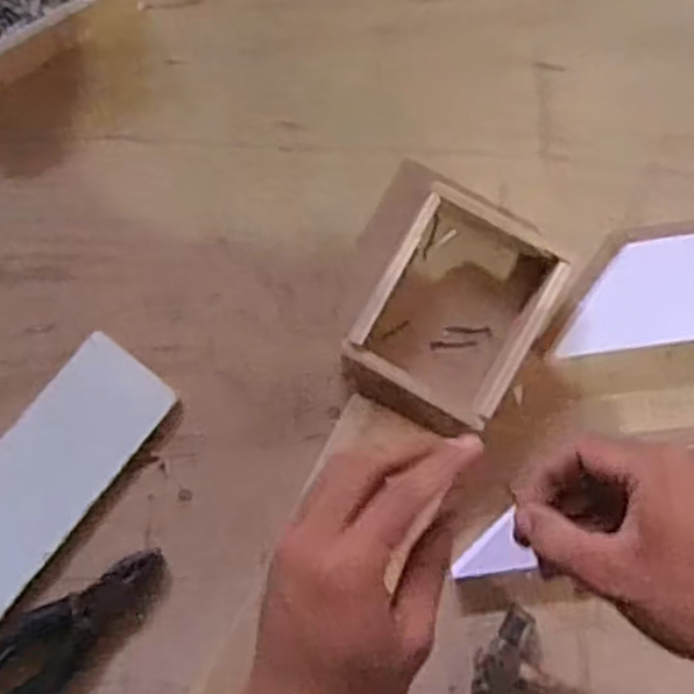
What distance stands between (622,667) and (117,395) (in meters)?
0.382

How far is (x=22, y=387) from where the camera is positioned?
561 millimetres

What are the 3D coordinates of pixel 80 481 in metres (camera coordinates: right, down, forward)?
(-0.173, 0.086, 0.552)

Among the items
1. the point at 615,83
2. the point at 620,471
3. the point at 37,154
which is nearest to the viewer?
the point at 620,471

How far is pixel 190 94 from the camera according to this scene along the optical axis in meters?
0.561

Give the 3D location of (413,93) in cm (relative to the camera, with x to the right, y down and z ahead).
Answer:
(4.7, -18.1, 58.8)

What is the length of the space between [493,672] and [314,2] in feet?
1.533

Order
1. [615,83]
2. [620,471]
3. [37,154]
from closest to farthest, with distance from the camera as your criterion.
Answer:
1. [620,471]
2. [37,154]
3. [615,83]

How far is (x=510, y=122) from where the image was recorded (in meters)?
0.594

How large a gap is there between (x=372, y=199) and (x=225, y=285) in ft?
0.388

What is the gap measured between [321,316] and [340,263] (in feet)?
0.127

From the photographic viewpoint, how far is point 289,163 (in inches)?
22.42

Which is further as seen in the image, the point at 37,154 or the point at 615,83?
the point at 615,83

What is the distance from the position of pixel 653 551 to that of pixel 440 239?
0.880ft

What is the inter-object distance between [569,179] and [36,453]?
1.336 ft

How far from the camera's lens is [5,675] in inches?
21.68

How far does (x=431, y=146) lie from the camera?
1.937 ft

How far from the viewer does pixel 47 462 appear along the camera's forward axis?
54.5 centimetres

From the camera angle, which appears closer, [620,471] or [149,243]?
[620,471]

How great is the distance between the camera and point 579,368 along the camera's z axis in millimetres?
588

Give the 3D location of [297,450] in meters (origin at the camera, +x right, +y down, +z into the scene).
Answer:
(-0.033, 0.068, 0.564)

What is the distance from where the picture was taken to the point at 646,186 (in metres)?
0.591
